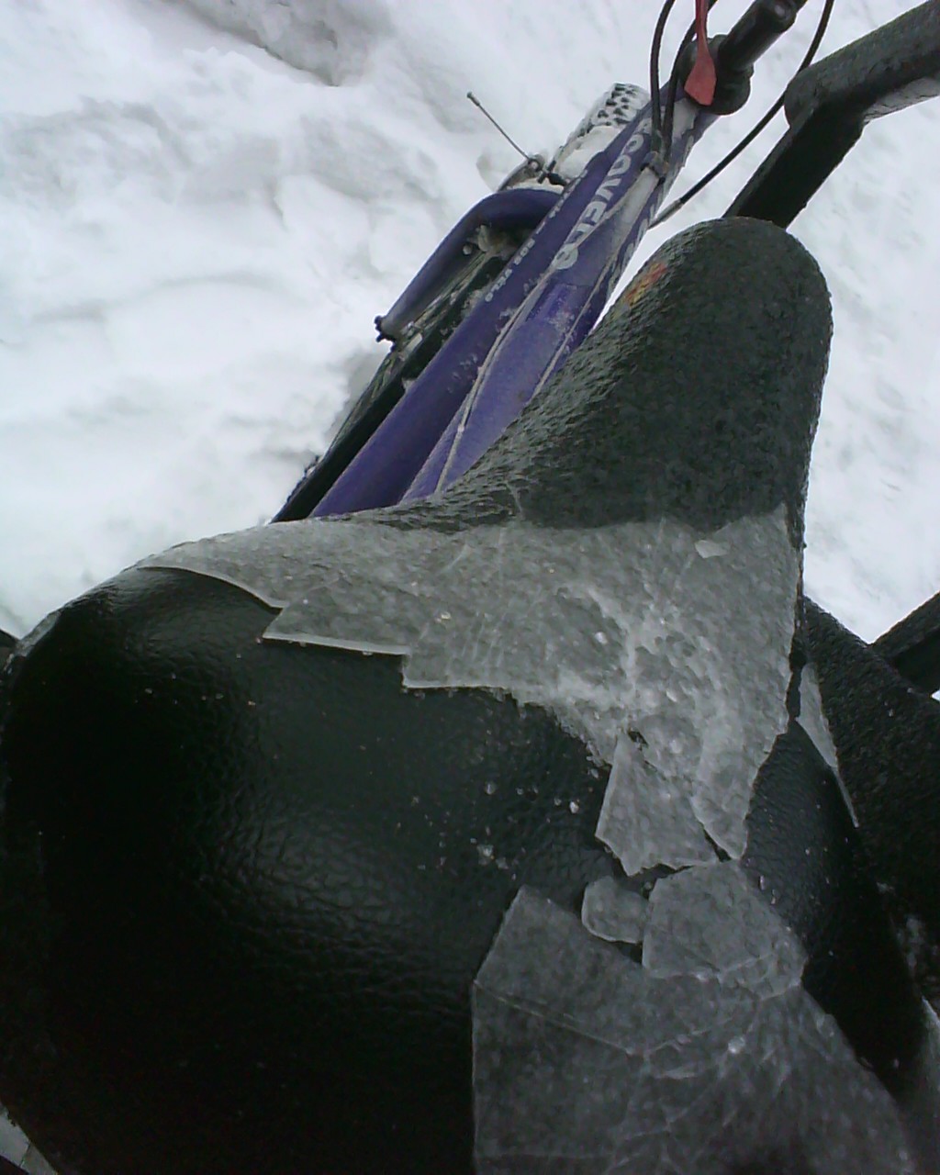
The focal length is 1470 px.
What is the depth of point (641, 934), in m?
0.39
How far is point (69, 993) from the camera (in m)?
0.39
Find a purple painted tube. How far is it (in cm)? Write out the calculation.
Location: (461, 357)
Opposite edges: (348, 512), (641, 114)
Size in the image = sqrt((641 - 348)^2 + (512 - 114)^2) = 494 px
Real size ≈ 24.1 cm
Distance = focal length * real size / size in the image = 1470 * 24.1 / 494 = 71.7 cm
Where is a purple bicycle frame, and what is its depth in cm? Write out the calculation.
Location: (520, 323)
Opposite edges: (334, 514), (697, 108)
Size in the image = sqrt((697 - 334)^2 + (514 - 108)^2) = 545 px
Real size ≈ 26.3 cm
Distance = focal length * real size / size in the image = 1470 * 26.3 / 545 = 70.9 cm
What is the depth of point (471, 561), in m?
0.42
